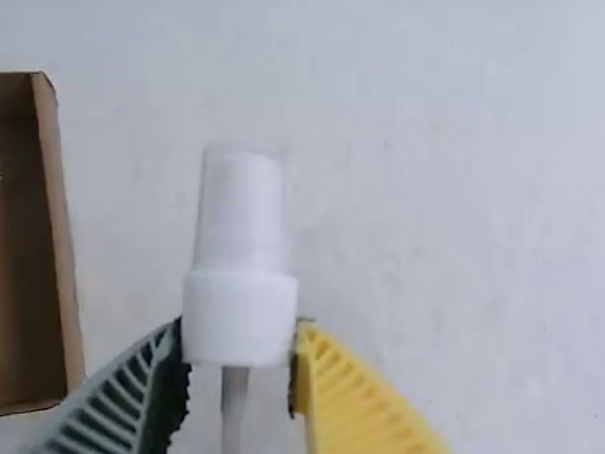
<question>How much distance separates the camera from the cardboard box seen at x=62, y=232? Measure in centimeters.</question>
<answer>28.8</answer>
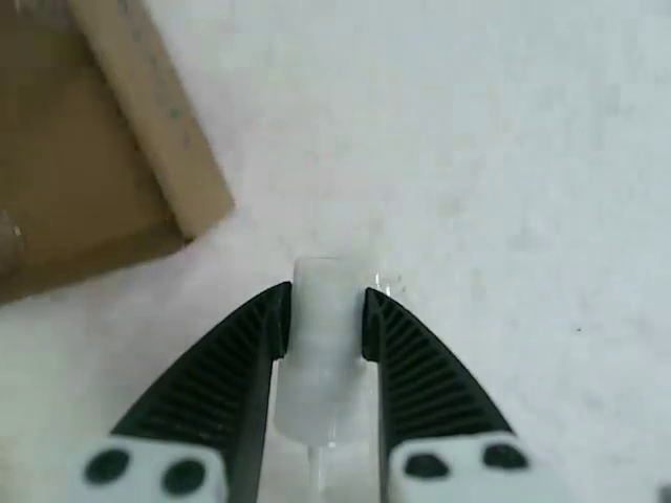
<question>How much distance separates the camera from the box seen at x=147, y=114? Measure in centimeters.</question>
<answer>16.3</answer>
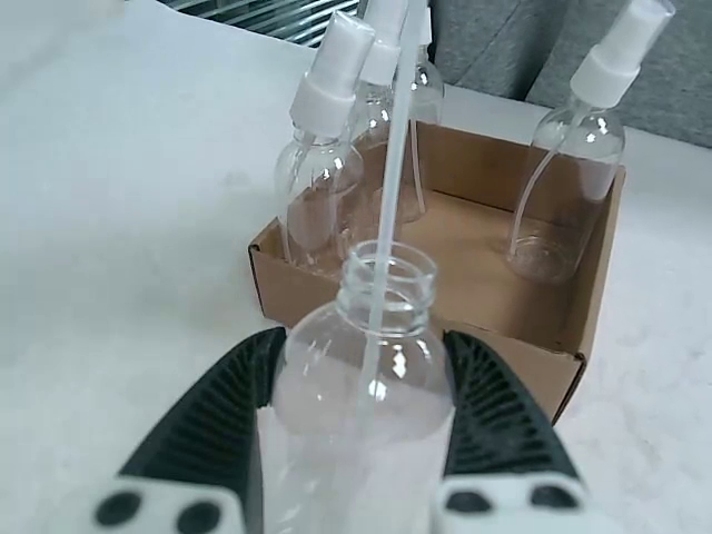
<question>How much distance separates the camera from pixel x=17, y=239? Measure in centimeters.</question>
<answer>31.6</answer>
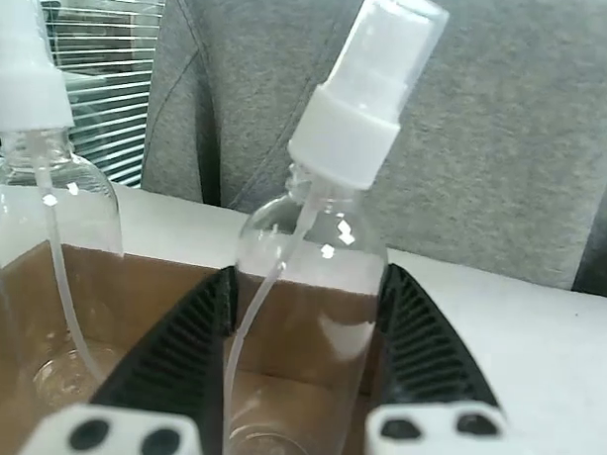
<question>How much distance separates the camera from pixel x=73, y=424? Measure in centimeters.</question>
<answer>7.3</answer>
